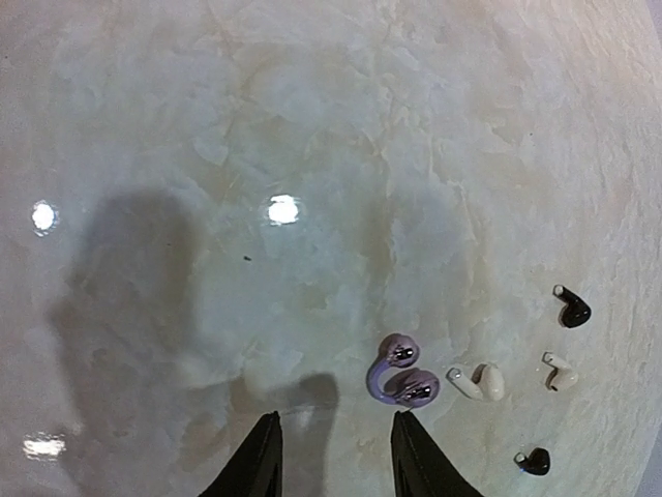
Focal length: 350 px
Query: Any idea how far the spot at (193,396) is from the spot at (416,477)?
[A] 84 mm [B] 327 mm [C] 43 mm [D] 166 mm
Result: A
Query: Any idea how far the spot at (583,83) is from the spot at (607,214)?
[A] 17 mm [B] 29 mm [C] 52 mm [D] 92 mm
Result: D
Query: Any idea how far the spot at (597,158) is from the spot at (223,471)?
[A] 1100 mm [B] 532 mm [C] 257 mm [D] 124 mm
Result: C
